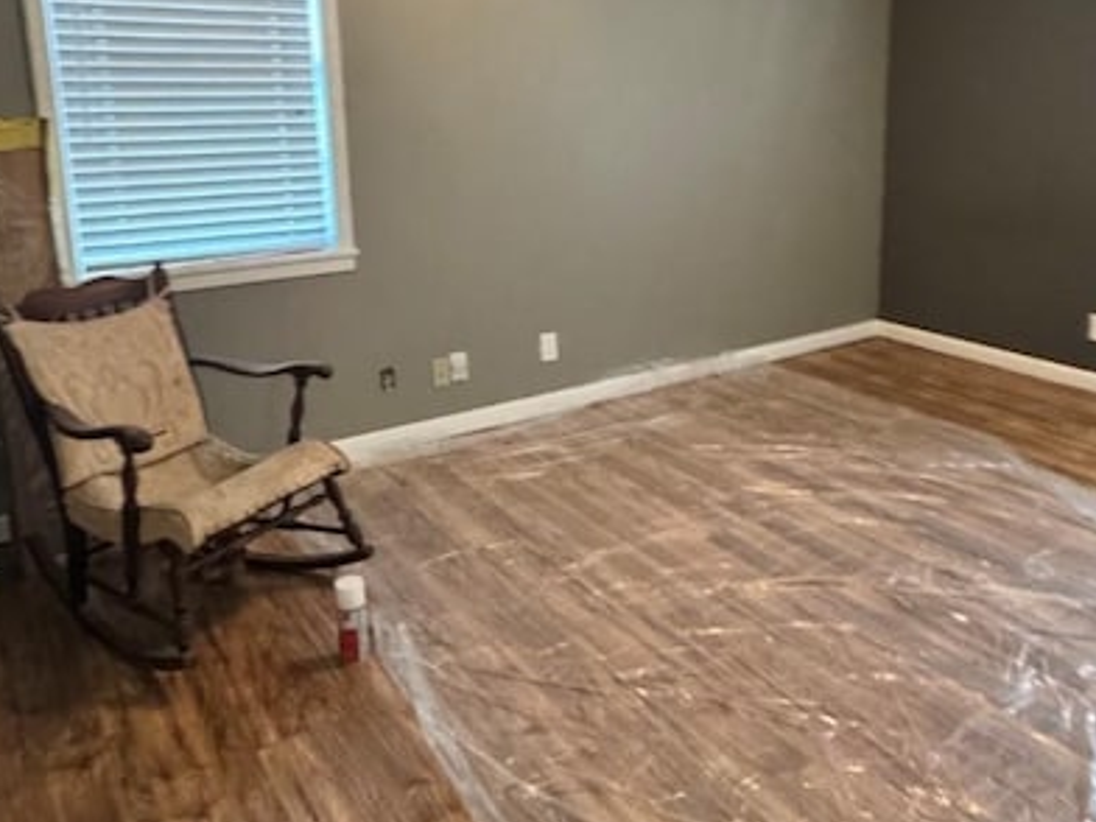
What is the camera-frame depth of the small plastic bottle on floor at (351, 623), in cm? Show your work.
Opposite edges: (348, 570), (356, 664)
Physical span across the view ≈ 23.5 cm
Apparent span = √((356 − 348)² + (664 − 570)²) = 94 px
Focal length ≈ 970 px
Depth = focal length × physical span ÷ apparent span = 970 × 23.5 ÷ 94 = 242.5 cm
